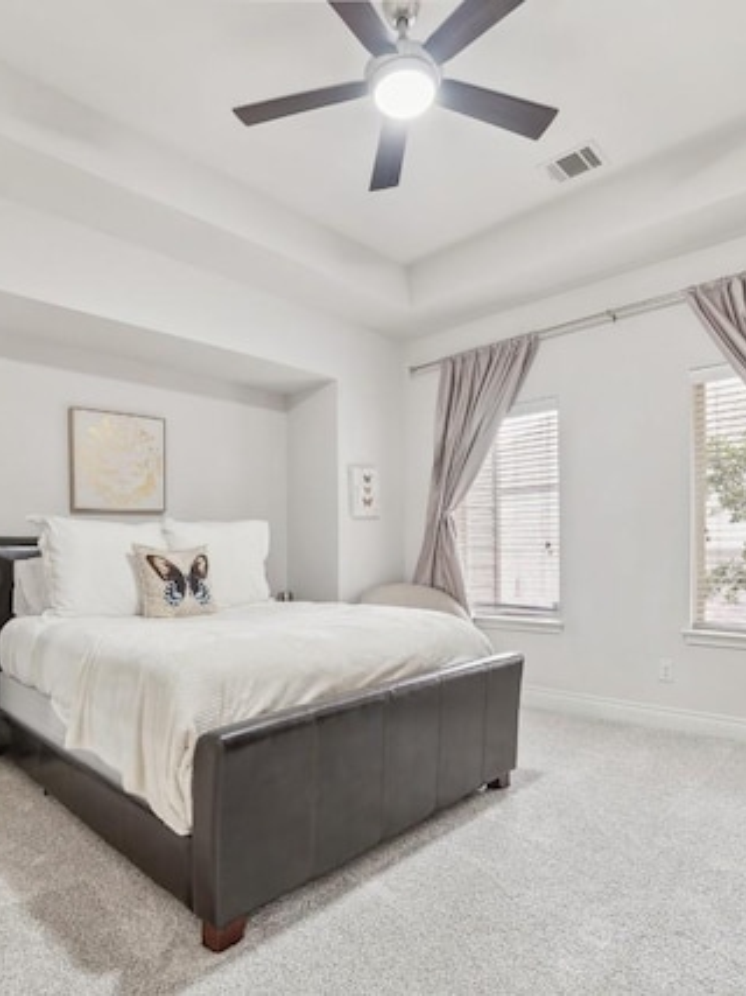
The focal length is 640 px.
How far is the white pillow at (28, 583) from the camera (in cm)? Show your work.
Edges: (26, 558), (32, 615)
True size ~ 29.1 cm
Size in the image = sqrt((32 - 26)**2 + (615 - 558)**2) = 57 px
Distance = focal length * true size / size in the image = 640 * 29.1 / 57 = 326.7 cm
